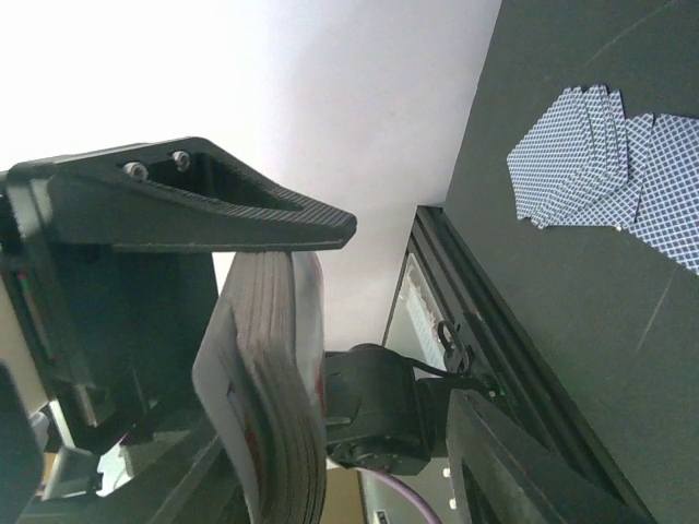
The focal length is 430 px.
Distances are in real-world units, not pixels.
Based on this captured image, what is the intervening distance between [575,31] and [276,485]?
1.125ft

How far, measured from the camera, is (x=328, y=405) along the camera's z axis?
313mm

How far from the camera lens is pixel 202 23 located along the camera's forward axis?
1.471 feet

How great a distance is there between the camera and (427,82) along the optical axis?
0.504 meters

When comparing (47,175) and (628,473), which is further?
(628,473)

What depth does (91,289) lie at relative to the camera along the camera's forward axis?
12.6 cm

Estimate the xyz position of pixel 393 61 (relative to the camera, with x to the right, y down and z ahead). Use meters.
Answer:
(0.056, -0.231, 0.488)

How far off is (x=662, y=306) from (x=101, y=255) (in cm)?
25.3

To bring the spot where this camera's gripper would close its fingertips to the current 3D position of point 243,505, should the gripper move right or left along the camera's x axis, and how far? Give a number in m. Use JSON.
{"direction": "left", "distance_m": 0.022}

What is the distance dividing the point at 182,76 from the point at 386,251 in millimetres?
347

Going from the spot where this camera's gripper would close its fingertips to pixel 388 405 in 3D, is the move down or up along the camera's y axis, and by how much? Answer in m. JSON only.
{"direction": "down", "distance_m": 0.068}

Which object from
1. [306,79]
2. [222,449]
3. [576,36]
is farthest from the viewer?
[306,79]

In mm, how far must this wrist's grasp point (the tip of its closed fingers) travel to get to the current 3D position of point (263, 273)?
39

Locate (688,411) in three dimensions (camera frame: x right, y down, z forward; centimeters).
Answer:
(16.3, 7.0, 20.1)

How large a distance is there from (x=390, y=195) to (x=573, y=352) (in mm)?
352

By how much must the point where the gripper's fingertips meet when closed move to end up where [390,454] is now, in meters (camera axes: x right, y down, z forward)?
(0.029, 0.099, 0.200)

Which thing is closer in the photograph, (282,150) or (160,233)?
(160,233)

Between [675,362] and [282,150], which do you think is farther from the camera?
[282,150]

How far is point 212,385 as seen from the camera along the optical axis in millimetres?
72

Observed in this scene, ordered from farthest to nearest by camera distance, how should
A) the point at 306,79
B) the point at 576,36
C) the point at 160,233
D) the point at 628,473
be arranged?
the point at 306,79 → the point at 576,36 → the point at 628,473 → the point at 160,233

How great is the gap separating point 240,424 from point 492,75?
0.425m

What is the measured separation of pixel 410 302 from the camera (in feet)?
1.965

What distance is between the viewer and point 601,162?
25.9 cm

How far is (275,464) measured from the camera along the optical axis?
8.0 cm

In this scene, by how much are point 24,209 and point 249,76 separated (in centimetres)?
41.6

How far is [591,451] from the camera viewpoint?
261mm

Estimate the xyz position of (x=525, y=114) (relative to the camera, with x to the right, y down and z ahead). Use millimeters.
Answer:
(149, -123, 349)
